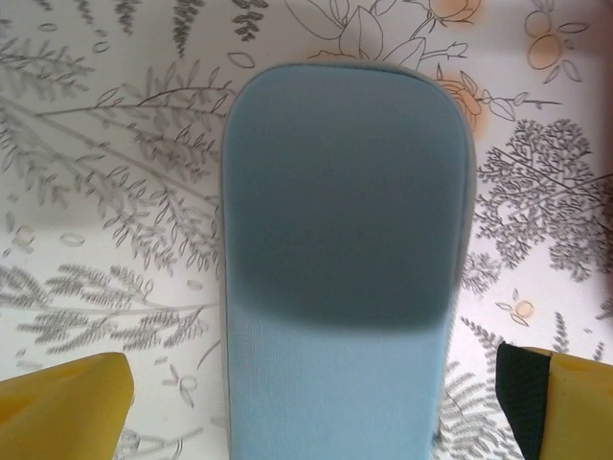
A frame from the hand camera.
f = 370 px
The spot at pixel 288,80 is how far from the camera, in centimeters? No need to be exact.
10
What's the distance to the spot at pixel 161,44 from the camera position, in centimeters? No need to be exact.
12
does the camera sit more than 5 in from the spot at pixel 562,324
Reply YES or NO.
YES
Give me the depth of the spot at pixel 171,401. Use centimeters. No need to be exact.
16
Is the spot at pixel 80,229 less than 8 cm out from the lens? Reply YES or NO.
NO
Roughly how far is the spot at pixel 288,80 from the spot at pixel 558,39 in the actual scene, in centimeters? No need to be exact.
11
